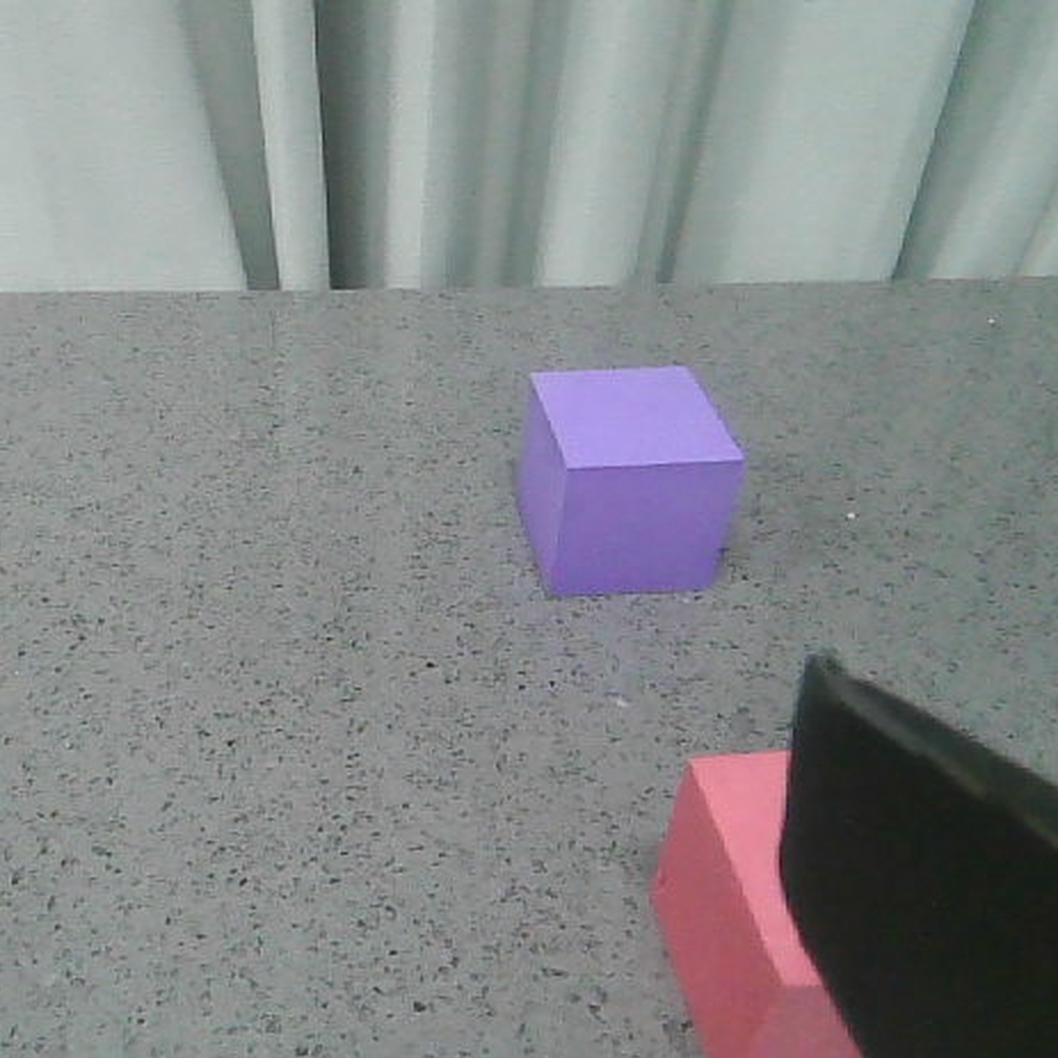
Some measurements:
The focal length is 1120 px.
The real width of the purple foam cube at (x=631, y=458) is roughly 8.5 cm.
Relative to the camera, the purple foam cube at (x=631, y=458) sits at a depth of 37.7 cm.
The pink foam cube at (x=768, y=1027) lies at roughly 24.3 cm from the camera.
